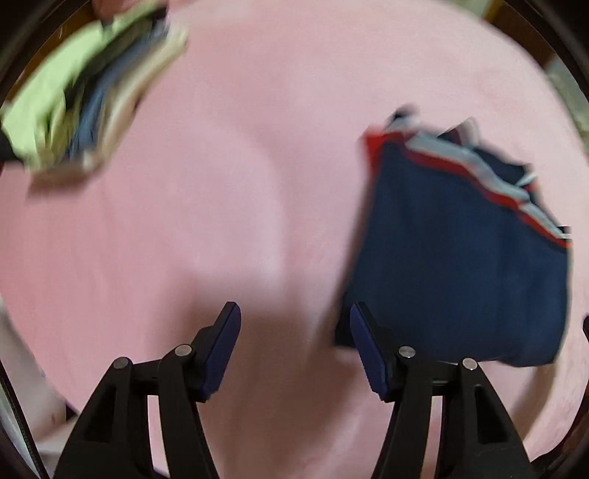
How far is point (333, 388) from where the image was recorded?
0.14 meters

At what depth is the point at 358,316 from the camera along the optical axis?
0.334ft

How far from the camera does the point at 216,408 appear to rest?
136 mm

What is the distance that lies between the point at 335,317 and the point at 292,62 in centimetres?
27.6

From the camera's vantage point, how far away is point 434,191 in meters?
0.15

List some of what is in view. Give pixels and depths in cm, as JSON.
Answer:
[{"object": "garment", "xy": [460, 265], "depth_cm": 13.2}]

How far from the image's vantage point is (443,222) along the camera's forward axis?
140 mm

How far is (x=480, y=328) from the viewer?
120 mm

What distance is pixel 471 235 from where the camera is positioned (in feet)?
0.44

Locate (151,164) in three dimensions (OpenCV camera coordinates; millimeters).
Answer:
(-142, -83, 181)

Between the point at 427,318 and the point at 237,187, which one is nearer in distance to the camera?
the point at 427,318

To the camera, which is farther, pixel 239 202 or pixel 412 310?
pixel 239 202

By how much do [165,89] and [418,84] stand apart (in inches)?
12.66

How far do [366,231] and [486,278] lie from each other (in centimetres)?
10.5

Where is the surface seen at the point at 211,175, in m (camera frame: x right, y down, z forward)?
(-0.070, -0.061, 0.175)

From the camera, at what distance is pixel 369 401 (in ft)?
0.44

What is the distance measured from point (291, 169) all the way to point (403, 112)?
137 mm
